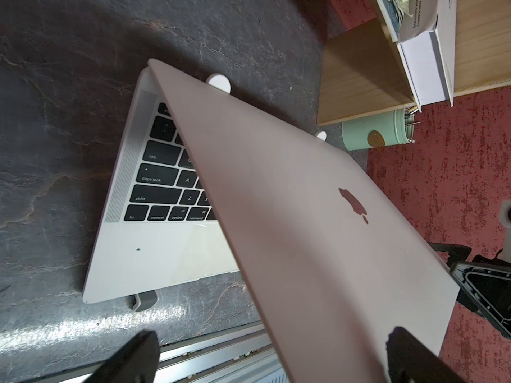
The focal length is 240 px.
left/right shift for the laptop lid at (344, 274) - Right: 3.9 cm.
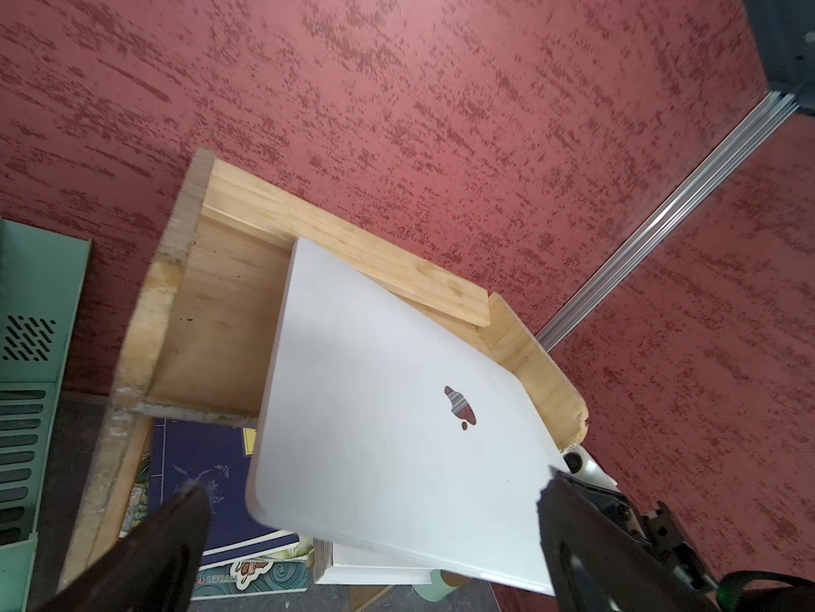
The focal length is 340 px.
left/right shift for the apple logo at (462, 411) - Right: 6.9 cm.
